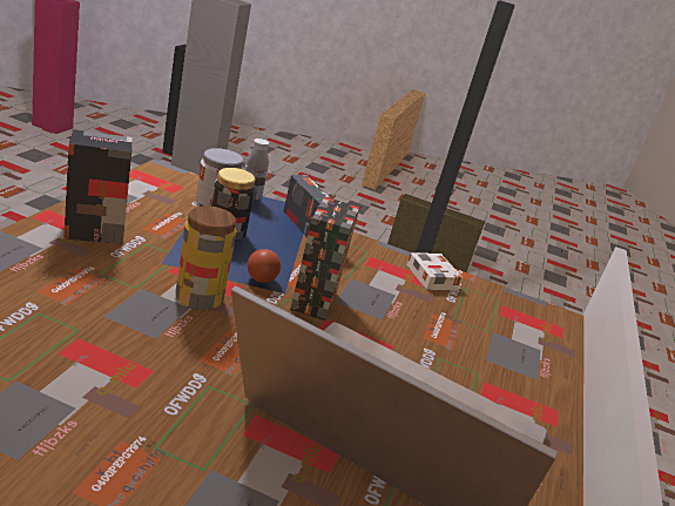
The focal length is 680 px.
Please estimate how far the bottle located at (258, 167) lies from the laptop located at (392, 417).
[a] 3.297 meters [b] 0.377 meters [c] 1.600 meters [d] 0.777 meters
Answer:
[d] 0.777 meters
What's the camera depth reading for the bottle located at (258, 167)?
[a] 0.653 meters [b] 1.371 meters
Answer:
[b] 1.371 meters
Which one is deeper in the image, the box located at (96, 187) or the laptop located at (392, 417)?
[a] the box [b] the laptop
Answer:
[a] the box
Is the point at (162, 351) in excess of 0.6 meters from the lens?
[a] Yes [b] No
Answer:
[a] Yes
Relative to the camera, is the point at (642, 492) nearer than the point at (316, 297)?
[a] Yes [b] No
Answer:
[a] Yes
